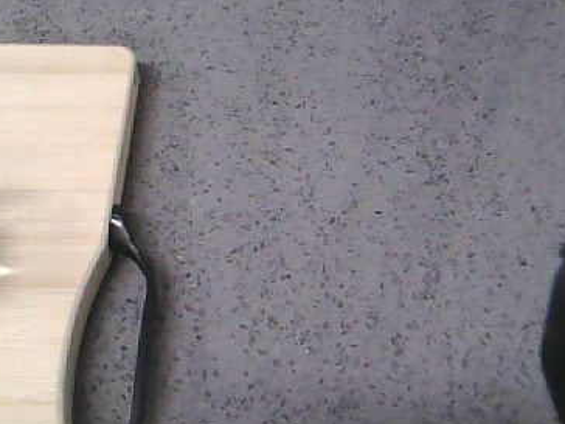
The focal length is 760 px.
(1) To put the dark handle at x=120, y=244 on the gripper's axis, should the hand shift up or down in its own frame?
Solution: down
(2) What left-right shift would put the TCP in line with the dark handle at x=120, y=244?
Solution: left by 6.0 cm
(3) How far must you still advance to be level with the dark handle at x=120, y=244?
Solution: ~15.9 cm
